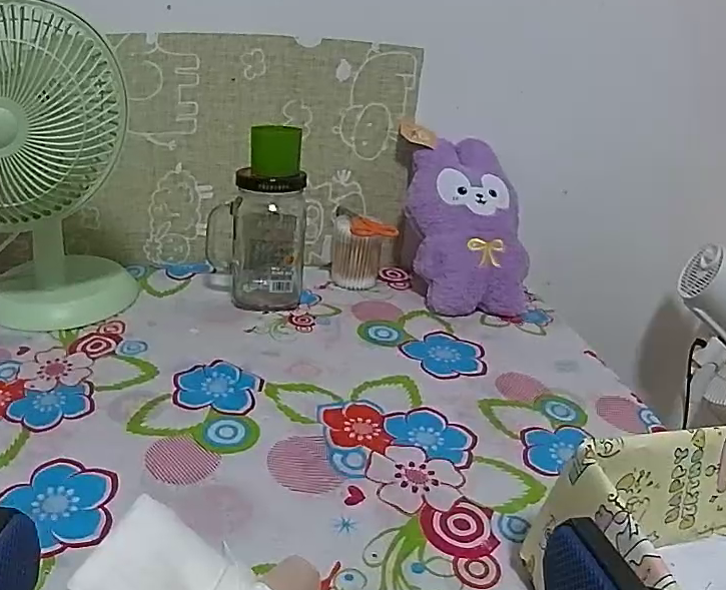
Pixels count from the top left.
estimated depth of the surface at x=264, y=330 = 60.2 cm.
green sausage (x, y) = Not in the image.
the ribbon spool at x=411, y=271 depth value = Can't see any ribbon spool.
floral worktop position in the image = x=243, y=398
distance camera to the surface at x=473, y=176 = 71.5 cm.
